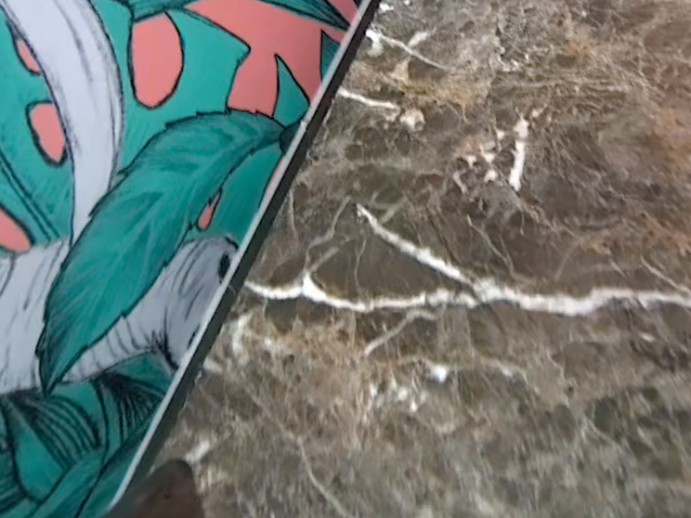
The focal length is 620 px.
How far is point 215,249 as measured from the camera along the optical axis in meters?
0.43

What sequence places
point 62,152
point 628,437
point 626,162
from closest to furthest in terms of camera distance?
point 628,437, point 626,162, point 62,152

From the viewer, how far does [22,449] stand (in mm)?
376

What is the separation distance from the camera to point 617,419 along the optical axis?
24.9 cm

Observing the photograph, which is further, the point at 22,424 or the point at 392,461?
the point at 22,424

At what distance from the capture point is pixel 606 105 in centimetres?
29.6

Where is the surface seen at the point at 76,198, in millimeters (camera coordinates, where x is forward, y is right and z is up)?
(355, -128, 32)

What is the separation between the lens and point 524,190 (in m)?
0.30

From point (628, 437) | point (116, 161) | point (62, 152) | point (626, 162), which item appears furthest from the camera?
point (116, 161)

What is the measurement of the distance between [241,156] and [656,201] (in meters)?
0.27

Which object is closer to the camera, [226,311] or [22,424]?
[22,424]

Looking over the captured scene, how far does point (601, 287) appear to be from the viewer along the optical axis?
0.27 metres

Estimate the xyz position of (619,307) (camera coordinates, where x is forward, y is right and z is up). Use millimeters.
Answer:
(262, 119, -21)

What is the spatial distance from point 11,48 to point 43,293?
0.366 ft

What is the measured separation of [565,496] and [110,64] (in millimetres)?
289

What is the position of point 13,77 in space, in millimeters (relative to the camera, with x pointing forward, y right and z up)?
(315, -143, 79)

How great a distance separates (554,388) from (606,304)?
41 mm

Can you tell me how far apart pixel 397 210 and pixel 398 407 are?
0.09 meters

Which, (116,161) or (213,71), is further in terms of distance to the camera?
(213,71)

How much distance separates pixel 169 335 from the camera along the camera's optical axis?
425 mm

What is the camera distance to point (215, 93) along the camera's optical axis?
1.310ft

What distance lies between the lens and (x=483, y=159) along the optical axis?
0.32m

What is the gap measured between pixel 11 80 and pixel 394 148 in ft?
0.58
